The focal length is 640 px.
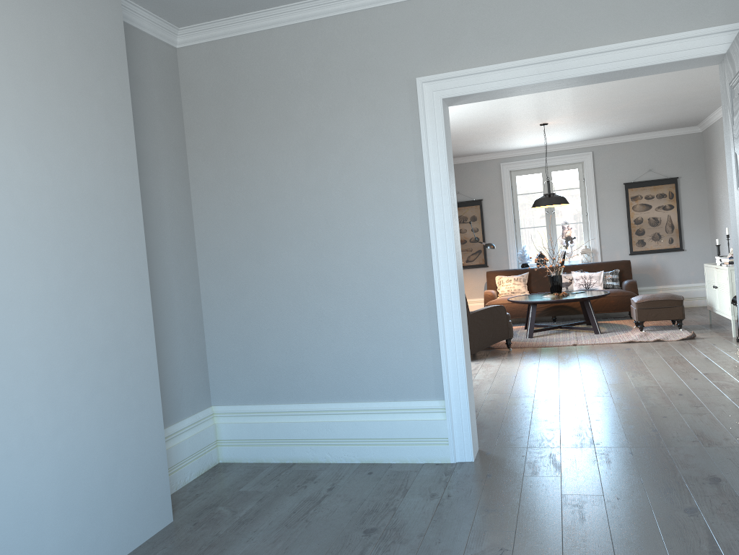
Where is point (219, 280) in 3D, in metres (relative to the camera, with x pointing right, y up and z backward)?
(-0.96, -0.04, -4.07)

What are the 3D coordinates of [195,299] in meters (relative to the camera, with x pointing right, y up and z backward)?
(-1.10, -0.17, -4.05)

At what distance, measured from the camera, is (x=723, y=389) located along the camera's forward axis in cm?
476

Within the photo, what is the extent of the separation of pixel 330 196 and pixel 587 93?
13.7 feet

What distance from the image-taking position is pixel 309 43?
3.82 metres

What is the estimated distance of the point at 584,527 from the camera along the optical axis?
2.69 metres

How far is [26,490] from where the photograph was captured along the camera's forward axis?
7.71 feet

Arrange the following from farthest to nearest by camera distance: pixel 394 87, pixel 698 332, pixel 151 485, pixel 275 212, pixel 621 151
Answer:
pixel 621 151, pixel 698 332, pixel 275 212, pixel 394 87, pixel 151 485

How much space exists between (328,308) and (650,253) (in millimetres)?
7684

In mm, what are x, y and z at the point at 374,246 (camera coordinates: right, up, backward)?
(28, 161, -3773)

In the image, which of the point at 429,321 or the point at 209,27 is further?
the point at 209,27

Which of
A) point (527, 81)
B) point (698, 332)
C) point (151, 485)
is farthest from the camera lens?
point (698, 332)

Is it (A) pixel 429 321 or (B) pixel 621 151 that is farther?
(B) pixel 621 151

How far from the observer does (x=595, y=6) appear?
11.1 feet

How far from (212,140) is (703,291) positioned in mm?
8469

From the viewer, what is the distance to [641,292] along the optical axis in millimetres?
10060

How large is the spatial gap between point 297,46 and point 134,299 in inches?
71.8

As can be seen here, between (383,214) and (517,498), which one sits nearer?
(517,498)

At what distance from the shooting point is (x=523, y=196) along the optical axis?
10563 mm

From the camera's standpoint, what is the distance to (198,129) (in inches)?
160

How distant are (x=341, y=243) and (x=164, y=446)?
1.50m

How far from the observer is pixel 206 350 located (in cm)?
412

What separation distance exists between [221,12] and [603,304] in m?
6.93
